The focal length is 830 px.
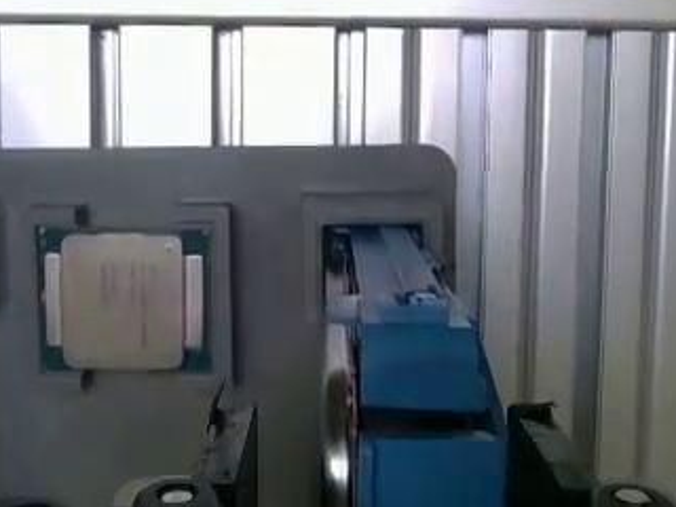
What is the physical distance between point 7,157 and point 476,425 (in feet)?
0.63

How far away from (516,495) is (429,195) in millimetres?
143

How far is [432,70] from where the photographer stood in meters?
0.26

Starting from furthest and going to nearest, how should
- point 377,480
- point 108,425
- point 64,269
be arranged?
point 108,425 → point 64,269 → point 377,480

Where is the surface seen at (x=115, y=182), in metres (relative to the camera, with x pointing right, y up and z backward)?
(-0.071, 0.023, -0.260)

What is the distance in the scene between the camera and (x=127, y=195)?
0.26m

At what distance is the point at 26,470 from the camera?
27.6cm

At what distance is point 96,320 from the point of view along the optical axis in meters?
0.25

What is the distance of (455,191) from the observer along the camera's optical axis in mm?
266

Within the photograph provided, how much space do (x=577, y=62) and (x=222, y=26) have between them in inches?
4.55

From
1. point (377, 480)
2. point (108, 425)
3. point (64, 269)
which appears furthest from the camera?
point (108, 425)

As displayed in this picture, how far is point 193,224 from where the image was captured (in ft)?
0.83

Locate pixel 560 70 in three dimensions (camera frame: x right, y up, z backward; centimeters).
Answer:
(7.2, 5.9, -26.5)

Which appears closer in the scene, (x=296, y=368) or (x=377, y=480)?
(x=377, y=480)

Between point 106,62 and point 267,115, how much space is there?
0.06m

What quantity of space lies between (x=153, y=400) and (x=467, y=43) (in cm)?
15.4

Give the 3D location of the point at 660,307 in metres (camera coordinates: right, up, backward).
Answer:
(0.107, -0.017, -0.279)

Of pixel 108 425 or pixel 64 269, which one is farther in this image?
pixel 108 425

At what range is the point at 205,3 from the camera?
0.849 feet

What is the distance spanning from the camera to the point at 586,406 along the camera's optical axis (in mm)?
284

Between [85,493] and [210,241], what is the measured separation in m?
0.10

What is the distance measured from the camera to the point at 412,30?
262 mm

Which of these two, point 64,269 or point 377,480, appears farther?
point 64,269
